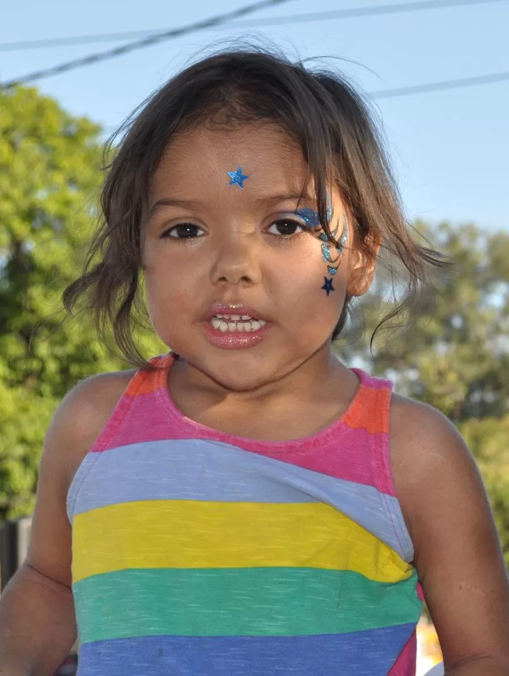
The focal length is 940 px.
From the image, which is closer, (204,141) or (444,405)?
(204,141)

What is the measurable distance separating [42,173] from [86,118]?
1344 millimetres

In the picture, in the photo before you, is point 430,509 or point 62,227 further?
point 62,227

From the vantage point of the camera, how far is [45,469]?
5.95ft

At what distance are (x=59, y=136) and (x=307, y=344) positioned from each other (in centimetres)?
1370

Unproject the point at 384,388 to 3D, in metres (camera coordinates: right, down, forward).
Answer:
(0.23, 0.09, 1.71)

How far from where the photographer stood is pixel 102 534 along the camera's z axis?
1625 mm

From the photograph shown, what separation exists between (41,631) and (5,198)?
12.8m

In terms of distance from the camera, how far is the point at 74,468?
5.79 ft

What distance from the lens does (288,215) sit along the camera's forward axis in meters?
1.63

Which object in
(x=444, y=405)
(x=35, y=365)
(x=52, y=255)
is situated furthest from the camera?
(x=444, y=405)

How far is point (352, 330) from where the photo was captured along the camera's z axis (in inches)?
82.0

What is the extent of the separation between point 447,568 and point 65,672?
84cm

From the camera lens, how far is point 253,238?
1604 mm

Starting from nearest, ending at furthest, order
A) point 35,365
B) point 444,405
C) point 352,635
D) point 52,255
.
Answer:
point 352,635 → point 52,255 → point 35,365 → point 444,405

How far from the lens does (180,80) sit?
5.91 ft

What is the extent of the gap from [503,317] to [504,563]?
29.2 m

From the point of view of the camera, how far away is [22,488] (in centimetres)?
1356

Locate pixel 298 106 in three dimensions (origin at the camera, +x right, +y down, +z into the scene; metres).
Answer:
(0.08, -0.41, 1.69)

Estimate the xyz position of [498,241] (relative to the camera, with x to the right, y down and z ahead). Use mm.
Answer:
(7869, -3117, 30453)

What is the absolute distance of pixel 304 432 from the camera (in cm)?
166

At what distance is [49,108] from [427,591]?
1395 cm
